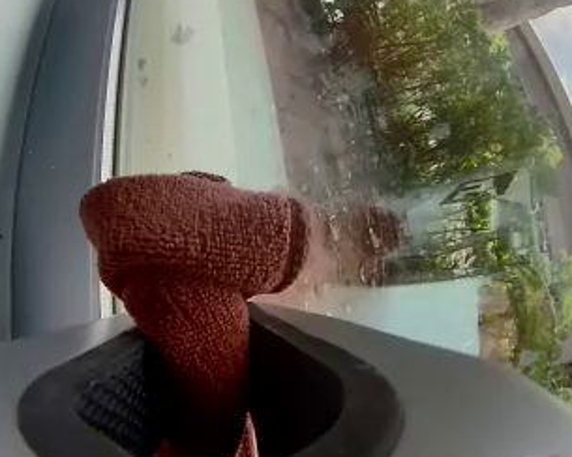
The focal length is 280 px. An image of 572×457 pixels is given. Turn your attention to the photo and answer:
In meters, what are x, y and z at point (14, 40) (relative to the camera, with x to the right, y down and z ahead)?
(-0.278, -0.186, 0.164)

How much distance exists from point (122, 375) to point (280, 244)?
0.195 feet

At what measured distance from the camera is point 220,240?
0.259 ft

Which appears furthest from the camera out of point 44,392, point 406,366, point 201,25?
point 201,25

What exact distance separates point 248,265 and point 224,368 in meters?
0.035

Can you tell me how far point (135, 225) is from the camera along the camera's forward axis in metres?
0.071

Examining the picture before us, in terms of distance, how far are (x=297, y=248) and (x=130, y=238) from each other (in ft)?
0.160

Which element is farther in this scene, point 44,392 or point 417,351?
point 417,351

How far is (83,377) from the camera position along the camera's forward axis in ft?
0.184

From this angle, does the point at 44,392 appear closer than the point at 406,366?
Yes

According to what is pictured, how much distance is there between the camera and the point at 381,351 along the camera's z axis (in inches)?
3.11

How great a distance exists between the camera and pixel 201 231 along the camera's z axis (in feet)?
0.252

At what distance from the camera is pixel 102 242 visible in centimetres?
7.0

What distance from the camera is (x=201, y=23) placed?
460mm

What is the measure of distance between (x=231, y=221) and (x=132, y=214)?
0.028 meters

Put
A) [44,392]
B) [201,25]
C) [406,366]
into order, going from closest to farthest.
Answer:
[44,392]
[406,366]
[201,25]

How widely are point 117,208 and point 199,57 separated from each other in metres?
0.501

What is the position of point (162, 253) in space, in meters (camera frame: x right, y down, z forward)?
(-0.033, 0.008, 0.074)

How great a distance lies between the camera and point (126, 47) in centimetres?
22.0

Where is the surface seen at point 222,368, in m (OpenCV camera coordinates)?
(-0.018, 0.044, 0.087)

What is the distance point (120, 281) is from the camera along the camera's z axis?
0.252 feet

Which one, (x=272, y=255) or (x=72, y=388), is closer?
(x=72, y=388)
